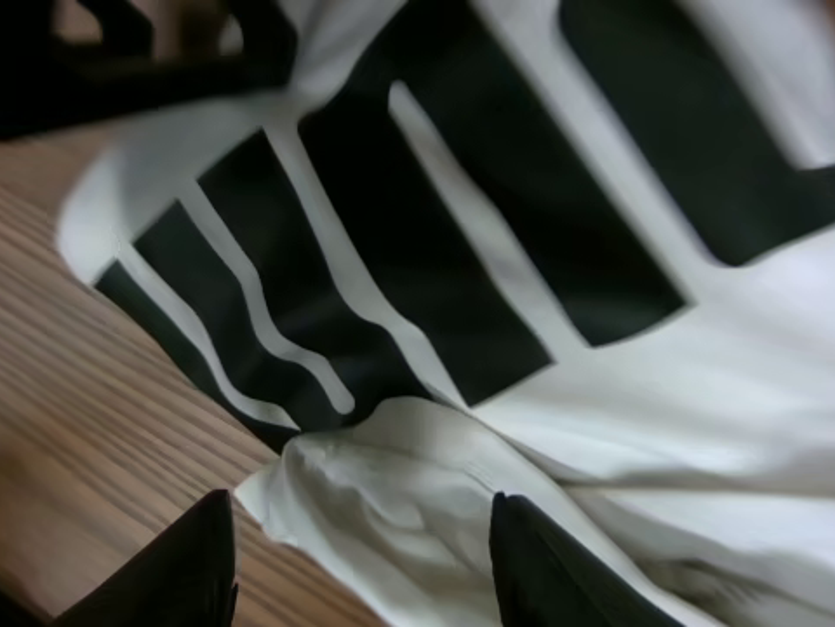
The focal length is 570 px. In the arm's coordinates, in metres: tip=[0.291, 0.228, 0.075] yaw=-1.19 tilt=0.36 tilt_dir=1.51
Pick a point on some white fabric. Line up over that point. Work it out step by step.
White fabric: at (731, 434)
Spot straight below the gripper: (464, 359)
Error right in the image ~ 0.072 m
Error up in the image ~ -0.013 m
Image right, in the arm's axes = (cos(yaw), sin(yaw)) = (cos(-1.19), sin(-1.19)) = (0.372, -0.928)
Image up, in the arm's axes = (-sin(yaw), cos(yaw)) = (0.928, 0.372)
Move = error right * image right + error up * image up = 0.072 * (0.372, -0.928) + (-0.013) * (0.928, 0.372) = (0.015, -0.072) m
Goal = tip + move = (0.291, 0.228) + (0.015, -0.072) = (0.306, 0.156) m
Distance to move = sqrt(0.015**2 + (-0.072)**2) = 0.074 m
Lined up already (within 0.02 m)? 0.074 >= 0.02, so no
